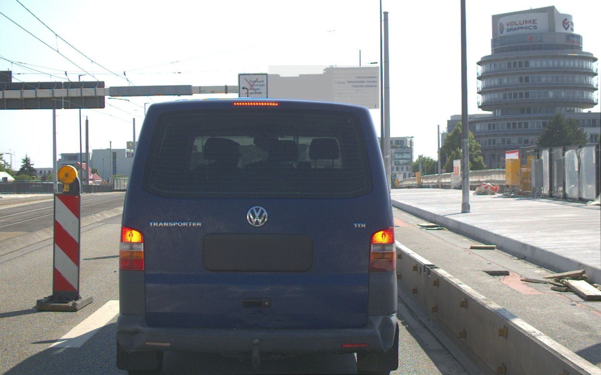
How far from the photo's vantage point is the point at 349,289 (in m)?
6.69

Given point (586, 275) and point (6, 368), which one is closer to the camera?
point (6, 368)

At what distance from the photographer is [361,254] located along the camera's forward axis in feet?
22.0

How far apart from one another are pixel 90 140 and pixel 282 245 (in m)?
5.14

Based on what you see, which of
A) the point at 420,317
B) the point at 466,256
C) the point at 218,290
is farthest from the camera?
the point at 466,256

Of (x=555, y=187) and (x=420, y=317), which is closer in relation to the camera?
(x=420, y=317)

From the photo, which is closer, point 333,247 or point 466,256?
point 333,247

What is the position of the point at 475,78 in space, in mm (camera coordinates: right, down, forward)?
(4967, -2921, 30057)

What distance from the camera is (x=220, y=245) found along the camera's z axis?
6671 mm

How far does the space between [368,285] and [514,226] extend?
683 inches

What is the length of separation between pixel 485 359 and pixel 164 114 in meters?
3.01

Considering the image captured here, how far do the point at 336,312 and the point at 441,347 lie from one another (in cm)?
276

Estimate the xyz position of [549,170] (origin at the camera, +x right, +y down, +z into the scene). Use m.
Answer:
(9.09, -0.49, 38.83)

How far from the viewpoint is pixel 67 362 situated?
8.28 meters

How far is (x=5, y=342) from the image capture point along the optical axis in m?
9.19

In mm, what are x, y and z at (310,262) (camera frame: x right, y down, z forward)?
(75, 496, 6756)

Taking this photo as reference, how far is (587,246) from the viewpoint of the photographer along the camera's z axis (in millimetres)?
17709

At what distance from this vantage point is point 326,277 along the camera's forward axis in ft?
22.0

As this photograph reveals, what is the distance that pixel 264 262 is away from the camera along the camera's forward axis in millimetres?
6720

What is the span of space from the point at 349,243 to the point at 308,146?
663 millimetres

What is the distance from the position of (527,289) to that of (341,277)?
26.5ft

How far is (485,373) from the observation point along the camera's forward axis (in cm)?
785

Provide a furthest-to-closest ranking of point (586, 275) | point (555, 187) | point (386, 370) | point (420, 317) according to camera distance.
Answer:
point (555, 187)
point (586, 275)
point (420, 317)
point (386, 370)
